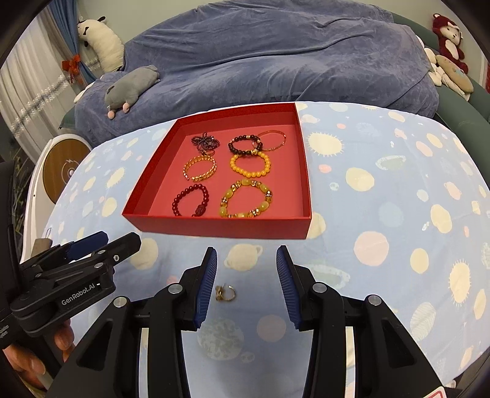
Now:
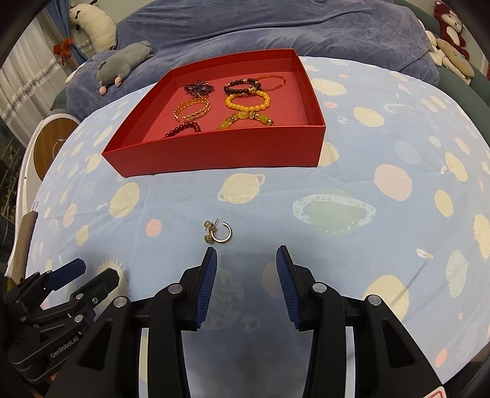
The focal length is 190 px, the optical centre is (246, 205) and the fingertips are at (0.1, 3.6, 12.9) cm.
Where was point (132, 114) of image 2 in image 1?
[144, 174]
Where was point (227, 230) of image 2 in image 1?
[232, 292]
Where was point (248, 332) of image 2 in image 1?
[246, 362]
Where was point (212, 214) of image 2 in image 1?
[220, 278]
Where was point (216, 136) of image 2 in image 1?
[223, 221]
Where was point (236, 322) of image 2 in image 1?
[238, 355]
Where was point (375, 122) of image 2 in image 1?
[365, 185]
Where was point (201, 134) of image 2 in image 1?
[210, 218]
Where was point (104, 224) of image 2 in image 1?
[127, 272]
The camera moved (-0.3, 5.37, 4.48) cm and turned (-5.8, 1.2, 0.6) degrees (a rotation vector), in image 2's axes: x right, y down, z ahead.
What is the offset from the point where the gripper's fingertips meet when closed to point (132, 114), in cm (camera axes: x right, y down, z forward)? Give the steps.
Match in image 1: (144, 174)
Lens distortion: too large to triangulate
Depth by eye ≈ 21.5 cm
Right of the camera ≈ -16.4 cm
Down from the camera ≈ -13.1 cm
Offset = (right, down, depth) - fingertips = (-16.4, -13.1, 21.5) - (0.1, 3.6, 12.9) = (-16.5, -16.7, 8.6) cm
Between the fingers? no
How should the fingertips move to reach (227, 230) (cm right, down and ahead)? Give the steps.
Match in image 1: (232, 292)
Lens distortion: too large to triangulate
Depth by eye ≈ 15.5 cm
Right of the camera = (x - centre x) · depth / focal length = (227 - 246) · 15.5 / 190 = -1.6 cm
Down from the camera = (y - centre y) · depth / focal length = (230 - 205) · 15.5 / 190 = 2.0 cm
Offset = (right, down, depth) - fingertips = (-1.6, 2.0, 15.5) - (0.1, 3.6, 12.9) = (-1.7, -1.6, 2.6) cm
Between the fingers? no
